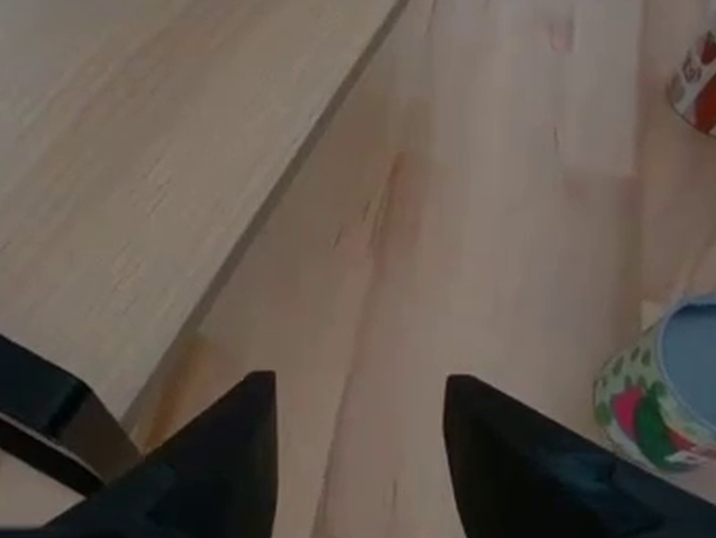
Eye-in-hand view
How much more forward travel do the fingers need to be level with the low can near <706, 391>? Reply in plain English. The forward distance from the fingertips along the tool axis to the low can near <706, 391> is 139 millimetres.
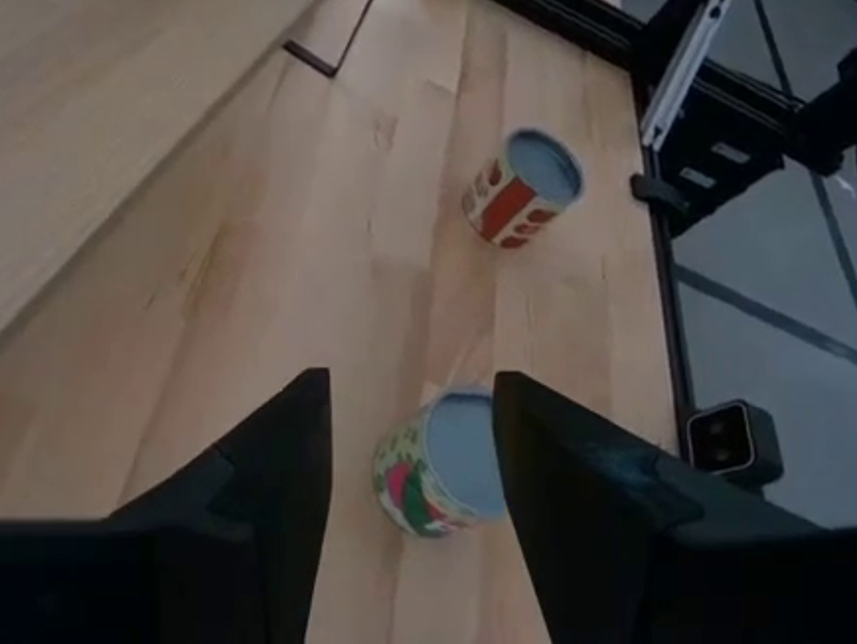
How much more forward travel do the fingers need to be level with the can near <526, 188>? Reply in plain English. The forward distance from the fingertips along the tool axis to the can near <526, 188> is 318 millimetres.
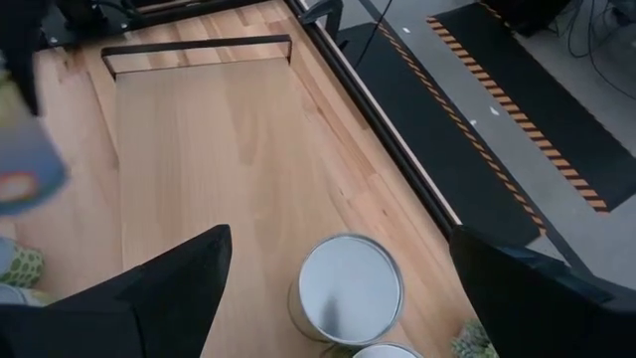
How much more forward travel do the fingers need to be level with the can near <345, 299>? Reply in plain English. The forward distance from the fingertips along the tool axis to the can near <345, 299> is 65 millimetres.
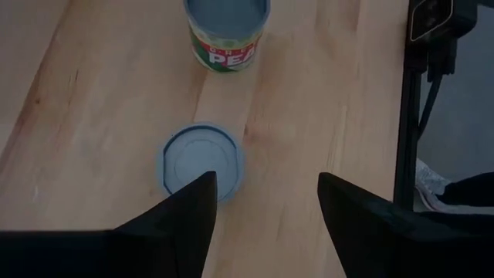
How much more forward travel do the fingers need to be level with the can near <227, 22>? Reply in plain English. The forward distance from the fingertips along the tool axis to the can near <227, 22> is 111 millimetres.
